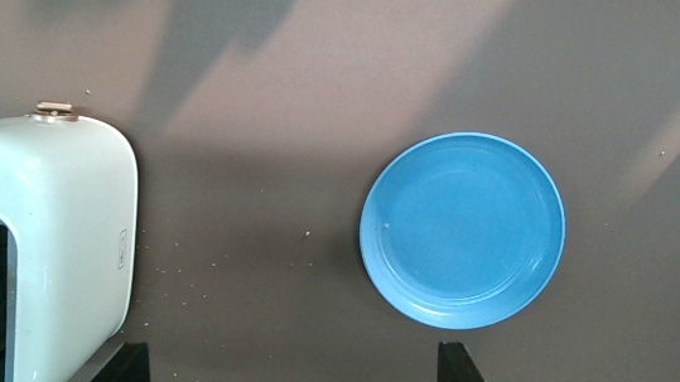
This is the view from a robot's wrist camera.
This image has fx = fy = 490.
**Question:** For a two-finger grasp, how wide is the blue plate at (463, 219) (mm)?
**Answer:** Approx. 200 mm.

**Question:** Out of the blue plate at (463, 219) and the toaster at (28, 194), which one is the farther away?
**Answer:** The blue plate.

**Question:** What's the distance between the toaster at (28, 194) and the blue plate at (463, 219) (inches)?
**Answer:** Approx. 14.9 in.

